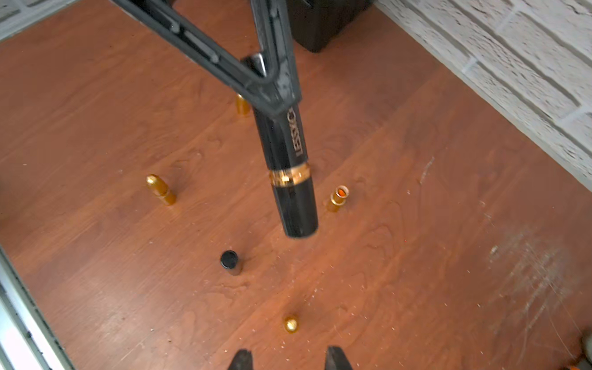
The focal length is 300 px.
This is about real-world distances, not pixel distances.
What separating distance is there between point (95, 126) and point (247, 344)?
370 millimetres

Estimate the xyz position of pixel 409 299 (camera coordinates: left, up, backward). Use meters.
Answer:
(-0.155, -0.146, -0.404)

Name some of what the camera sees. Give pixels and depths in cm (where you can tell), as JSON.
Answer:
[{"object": "gold band", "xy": [289, 177]}, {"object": "cap", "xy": [297, 211], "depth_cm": 14.9}]

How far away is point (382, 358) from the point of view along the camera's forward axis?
1.232 feet

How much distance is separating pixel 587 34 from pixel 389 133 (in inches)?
10.96

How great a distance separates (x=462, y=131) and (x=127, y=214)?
21.06 inches

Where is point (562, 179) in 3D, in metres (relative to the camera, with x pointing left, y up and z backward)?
(-0.434, 0.008, -0.490)

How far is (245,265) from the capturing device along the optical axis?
0.399 meters

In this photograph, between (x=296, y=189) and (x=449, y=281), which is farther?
(x=449, y=281)

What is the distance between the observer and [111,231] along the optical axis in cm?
39.9

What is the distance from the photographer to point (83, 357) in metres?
0.345

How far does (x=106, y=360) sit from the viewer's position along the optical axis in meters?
0.346

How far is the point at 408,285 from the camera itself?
1.345 ft

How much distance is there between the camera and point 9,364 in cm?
33.8

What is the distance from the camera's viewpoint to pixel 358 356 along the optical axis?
373 mm

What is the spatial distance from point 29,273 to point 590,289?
0.766 metres

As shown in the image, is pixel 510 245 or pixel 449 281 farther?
pixel 510 245

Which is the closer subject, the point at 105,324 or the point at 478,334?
the point at 105,324
